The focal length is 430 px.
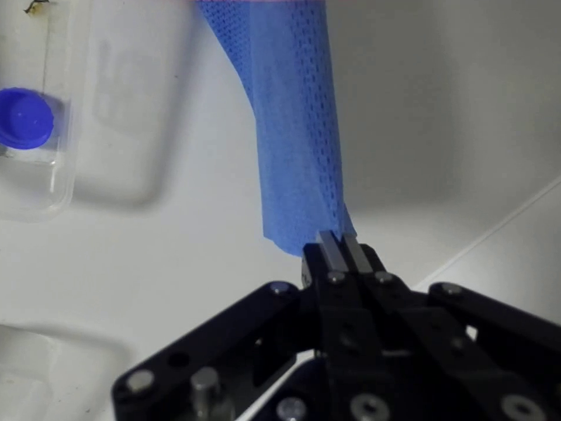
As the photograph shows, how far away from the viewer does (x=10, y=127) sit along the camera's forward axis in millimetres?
281

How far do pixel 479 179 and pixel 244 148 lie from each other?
23.2 cm

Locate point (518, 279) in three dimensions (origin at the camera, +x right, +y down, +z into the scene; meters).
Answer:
(0.229, 0.067, 0.421)

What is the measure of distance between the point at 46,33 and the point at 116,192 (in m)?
0.12

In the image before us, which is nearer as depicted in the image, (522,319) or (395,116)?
(522,319)

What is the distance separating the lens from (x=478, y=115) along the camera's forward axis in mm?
380

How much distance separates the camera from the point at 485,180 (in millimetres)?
419

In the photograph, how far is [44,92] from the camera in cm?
28.2

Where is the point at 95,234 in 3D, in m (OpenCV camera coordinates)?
(-0.152, 0.019, 0.346)

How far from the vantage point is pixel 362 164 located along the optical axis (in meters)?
0.38

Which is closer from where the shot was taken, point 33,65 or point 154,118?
point 33,65

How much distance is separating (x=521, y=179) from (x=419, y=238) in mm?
114

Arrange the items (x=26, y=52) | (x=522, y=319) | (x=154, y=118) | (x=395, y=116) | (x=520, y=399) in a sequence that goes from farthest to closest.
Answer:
(x=395, y=116), (x=154, y=118), (x=26, y=52), (x=522, y=319), (x=520, y=399)

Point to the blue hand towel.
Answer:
(293,128)

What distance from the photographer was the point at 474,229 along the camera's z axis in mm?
448

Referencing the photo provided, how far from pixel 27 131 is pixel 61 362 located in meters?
0.24

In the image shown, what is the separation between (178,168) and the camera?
13.20 inches

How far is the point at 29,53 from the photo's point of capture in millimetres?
269
